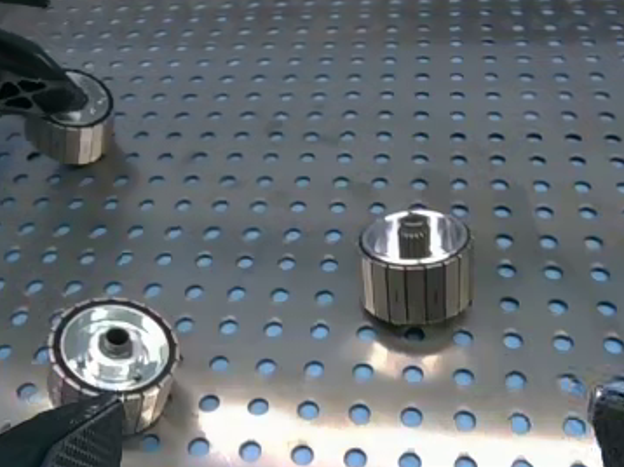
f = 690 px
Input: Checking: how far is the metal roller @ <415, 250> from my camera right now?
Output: 23.0cm.
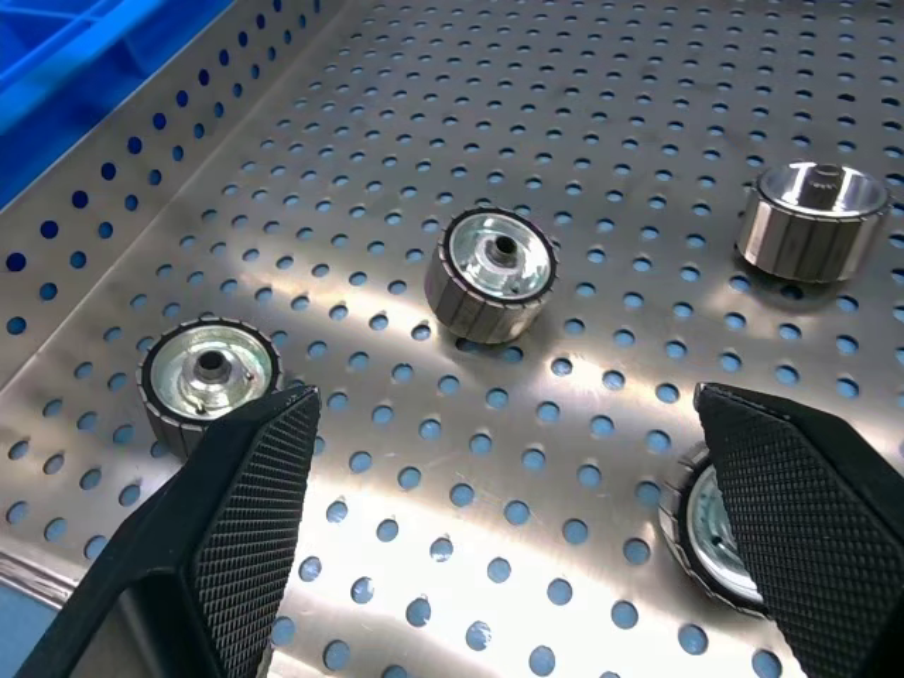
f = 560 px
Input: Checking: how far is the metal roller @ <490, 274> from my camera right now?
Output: 16.9cm.
